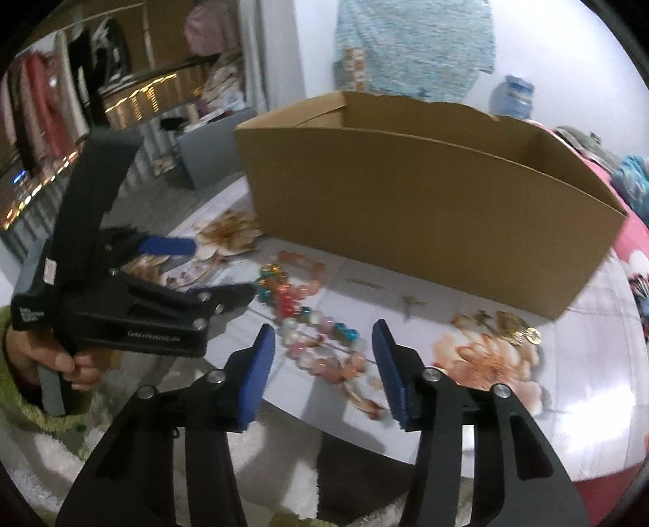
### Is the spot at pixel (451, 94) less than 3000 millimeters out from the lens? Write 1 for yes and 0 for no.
1

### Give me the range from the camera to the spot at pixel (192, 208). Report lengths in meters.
It's 1.278 meters away.

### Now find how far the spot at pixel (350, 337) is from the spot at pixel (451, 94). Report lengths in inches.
Somewhere around 86.7 inches.

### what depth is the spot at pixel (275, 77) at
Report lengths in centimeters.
The spot at pixel (275, 77) sits about 142.2 centimeters away.

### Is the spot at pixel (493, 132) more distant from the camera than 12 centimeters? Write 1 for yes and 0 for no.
1

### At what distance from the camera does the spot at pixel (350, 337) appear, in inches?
Around 6.1 inches.

